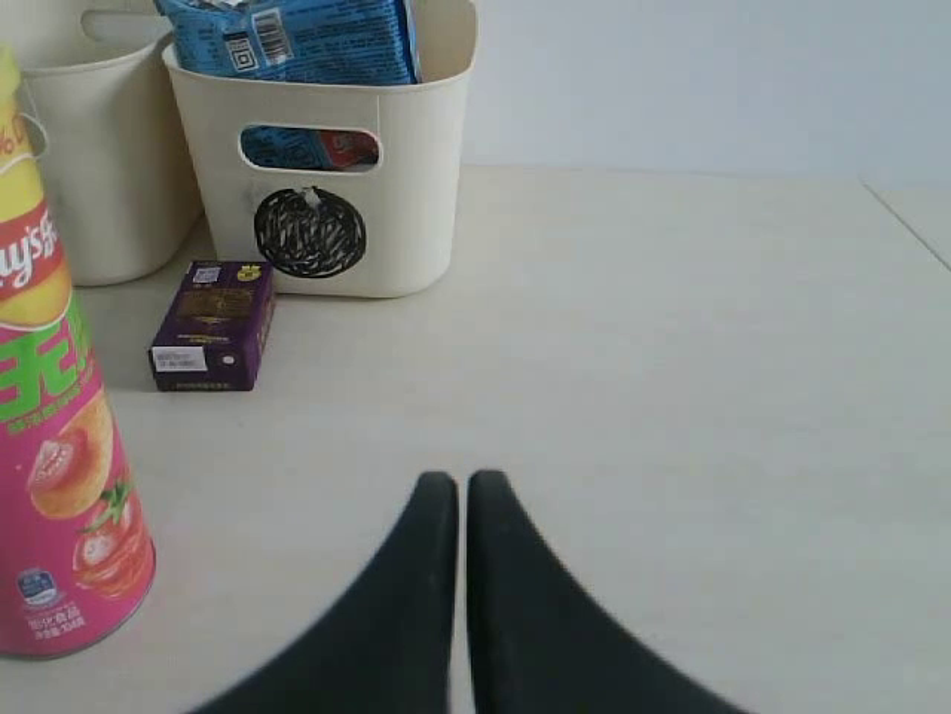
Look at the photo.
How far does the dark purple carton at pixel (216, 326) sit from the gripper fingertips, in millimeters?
311 millimeters
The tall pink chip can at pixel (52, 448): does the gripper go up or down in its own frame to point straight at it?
down
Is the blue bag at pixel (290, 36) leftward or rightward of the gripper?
left
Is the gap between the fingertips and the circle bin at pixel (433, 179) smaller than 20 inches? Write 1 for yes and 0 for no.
1
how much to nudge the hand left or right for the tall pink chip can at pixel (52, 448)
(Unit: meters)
left: 0.127 meters
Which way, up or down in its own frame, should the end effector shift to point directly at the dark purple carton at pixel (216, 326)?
down
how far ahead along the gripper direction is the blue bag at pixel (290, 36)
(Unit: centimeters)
34.8 centimeters
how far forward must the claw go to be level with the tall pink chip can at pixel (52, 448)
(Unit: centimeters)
10.0 centimeters
